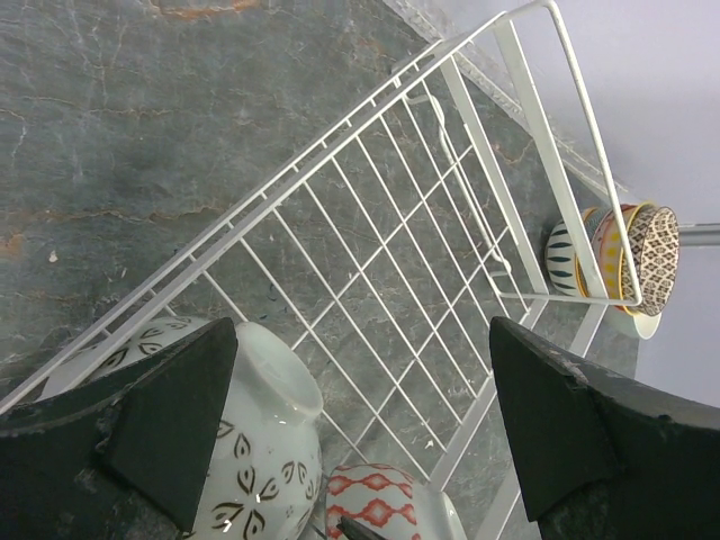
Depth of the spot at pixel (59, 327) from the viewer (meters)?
Approx. 0.222 m
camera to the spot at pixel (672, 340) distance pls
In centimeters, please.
Approx. 73.3 cm
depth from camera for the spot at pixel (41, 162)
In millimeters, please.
Approx. 216 mm
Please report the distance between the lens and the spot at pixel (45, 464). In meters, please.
Approx. 0.062 m
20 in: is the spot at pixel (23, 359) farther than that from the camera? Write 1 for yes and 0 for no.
0
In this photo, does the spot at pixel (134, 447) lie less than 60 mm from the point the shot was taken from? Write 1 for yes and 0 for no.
0
